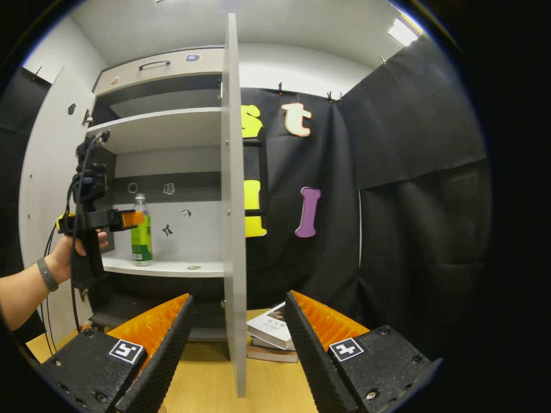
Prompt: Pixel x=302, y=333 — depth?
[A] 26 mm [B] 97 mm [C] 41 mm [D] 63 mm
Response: B

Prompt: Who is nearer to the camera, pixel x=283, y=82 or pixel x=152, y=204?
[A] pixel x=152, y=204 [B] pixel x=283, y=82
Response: A

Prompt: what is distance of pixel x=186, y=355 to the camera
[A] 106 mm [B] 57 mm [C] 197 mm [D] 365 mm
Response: D

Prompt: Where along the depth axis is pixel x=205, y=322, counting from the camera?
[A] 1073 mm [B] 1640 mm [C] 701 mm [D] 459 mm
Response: D

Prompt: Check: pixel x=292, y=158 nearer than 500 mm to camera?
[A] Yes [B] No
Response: B

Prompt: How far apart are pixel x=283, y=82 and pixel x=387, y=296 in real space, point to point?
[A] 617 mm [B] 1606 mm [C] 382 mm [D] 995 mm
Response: B

